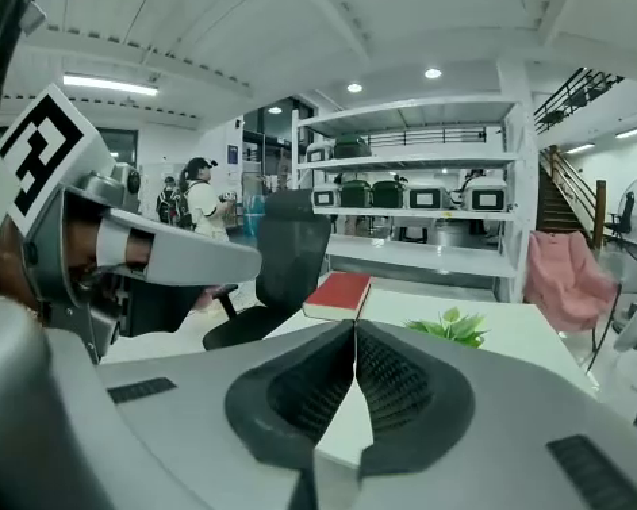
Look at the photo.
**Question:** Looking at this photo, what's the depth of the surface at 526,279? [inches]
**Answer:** about 46.9 in

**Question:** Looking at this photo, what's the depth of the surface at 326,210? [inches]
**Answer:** about 71.8 in

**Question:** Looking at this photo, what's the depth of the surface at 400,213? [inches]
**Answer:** about 56.7 in

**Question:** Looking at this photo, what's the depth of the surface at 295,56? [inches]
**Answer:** about 72.0 in

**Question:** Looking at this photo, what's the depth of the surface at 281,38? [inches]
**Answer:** about 59.4 in

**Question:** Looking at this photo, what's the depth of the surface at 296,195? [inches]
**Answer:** about 44.1 in

